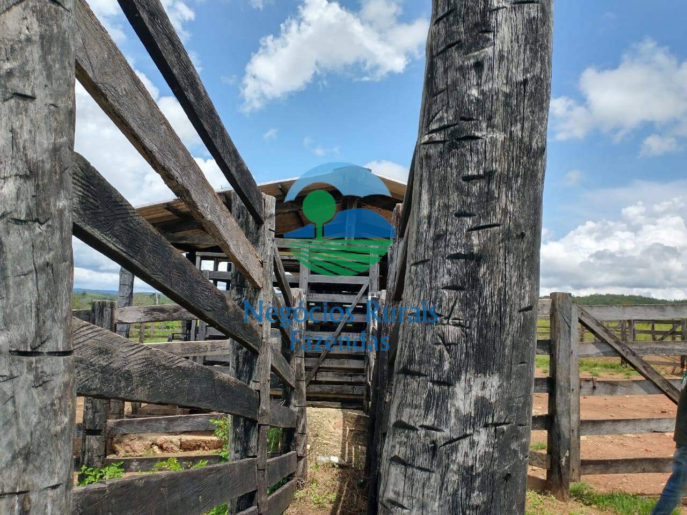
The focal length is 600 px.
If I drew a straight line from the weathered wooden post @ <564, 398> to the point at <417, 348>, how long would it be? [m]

2.93 m

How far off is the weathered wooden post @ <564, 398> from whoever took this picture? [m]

4.91 m

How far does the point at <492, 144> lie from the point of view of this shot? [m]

2.50 m

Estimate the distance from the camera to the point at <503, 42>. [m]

2.51 m

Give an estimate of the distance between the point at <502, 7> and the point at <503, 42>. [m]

0.15 m

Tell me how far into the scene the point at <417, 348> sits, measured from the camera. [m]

2.52 m

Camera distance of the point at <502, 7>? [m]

2.51 m

